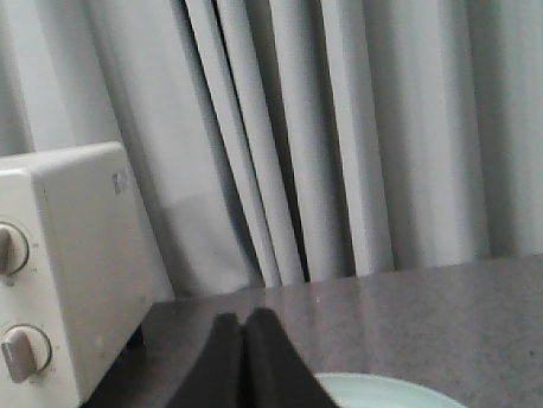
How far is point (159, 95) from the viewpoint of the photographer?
0.688 metres

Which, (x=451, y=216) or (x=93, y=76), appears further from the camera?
(x=451, y=216)

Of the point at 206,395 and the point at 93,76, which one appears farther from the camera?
the point at 93,76

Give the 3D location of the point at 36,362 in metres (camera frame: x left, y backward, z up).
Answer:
(0.166, -0.407, -0.111)

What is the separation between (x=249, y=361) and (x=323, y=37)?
2.067ft

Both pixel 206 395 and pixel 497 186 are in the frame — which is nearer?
pixel 206 395

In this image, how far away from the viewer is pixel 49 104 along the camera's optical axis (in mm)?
666

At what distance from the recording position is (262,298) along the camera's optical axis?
26.87 inches

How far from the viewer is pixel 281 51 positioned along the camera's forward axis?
0.665 m

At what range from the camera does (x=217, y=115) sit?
67.9cm

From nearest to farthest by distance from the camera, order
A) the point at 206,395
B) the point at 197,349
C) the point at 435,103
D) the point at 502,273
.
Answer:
the point at 206,395, the point at 197,349, the point at 502,273, the point at 435,103

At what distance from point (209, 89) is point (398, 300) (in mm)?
319

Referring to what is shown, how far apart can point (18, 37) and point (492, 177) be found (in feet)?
1.925

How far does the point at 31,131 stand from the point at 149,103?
147 mm

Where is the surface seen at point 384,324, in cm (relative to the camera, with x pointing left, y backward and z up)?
(-10.8, -56.2, -11.5)

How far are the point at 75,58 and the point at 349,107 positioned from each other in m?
0.322

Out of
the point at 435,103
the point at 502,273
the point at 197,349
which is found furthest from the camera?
the point at 435,103

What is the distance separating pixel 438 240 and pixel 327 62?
0.847 ft

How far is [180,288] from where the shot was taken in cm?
74.4

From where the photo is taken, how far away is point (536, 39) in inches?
26.43

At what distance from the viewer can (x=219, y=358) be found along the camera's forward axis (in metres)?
0.092

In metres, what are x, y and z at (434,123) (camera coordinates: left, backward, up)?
(-0.196, -0.706, 0.096)

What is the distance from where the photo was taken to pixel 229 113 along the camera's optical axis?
67.4cm
